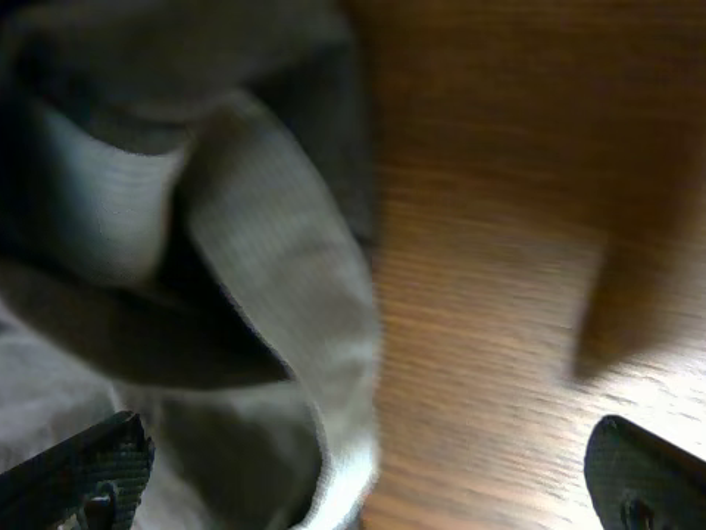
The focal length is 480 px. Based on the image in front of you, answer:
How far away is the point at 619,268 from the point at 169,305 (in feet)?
0.321

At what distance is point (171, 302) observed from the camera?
0.111 metres

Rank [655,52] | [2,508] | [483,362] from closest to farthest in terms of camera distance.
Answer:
[2,508]
[655,52]
[483,362]

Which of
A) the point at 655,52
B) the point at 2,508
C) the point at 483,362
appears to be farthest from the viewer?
the point at 483,362

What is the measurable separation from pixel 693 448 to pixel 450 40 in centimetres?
10.2

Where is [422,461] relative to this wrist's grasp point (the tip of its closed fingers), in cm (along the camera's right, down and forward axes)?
(1.6, 1.9, 3.6)

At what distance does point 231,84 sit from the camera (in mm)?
98

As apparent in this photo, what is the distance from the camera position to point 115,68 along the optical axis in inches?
3.74

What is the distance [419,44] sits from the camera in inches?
3.74

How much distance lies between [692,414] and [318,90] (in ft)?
0.348

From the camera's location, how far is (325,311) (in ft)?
0.345

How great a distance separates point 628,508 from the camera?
8.1 cm

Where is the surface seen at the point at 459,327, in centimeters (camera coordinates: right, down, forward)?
(2.5, 1.5, 11.3)

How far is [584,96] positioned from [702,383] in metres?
0.065

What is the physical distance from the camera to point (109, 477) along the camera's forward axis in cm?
8.3

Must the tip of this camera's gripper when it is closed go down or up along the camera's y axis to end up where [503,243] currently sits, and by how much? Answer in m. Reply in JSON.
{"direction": "up", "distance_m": 0.039}

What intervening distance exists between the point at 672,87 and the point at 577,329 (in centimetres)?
5.1

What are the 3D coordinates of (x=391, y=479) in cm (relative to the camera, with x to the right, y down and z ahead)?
(1.1, 6.1, 13.6)

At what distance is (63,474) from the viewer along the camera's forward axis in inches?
2.79

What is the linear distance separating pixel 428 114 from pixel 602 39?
0.034 metres

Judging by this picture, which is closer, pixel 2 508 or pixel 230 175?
pixel 2 508

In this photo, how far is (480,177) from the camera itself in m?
0.099

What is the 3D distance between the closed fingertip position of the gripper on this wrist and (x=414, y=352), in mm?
30

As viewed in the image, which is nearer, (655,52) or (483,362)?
(655,52)

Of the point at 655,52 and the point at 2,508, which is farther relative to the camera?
the point at 655,52

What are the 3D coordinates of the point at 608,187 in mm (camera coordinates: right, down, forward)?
(50, -15, 91)

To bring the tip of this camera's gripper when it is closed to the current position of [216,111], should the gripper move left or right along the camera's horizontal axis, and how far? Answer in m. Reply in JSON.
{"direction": "left", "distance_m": 0.030}
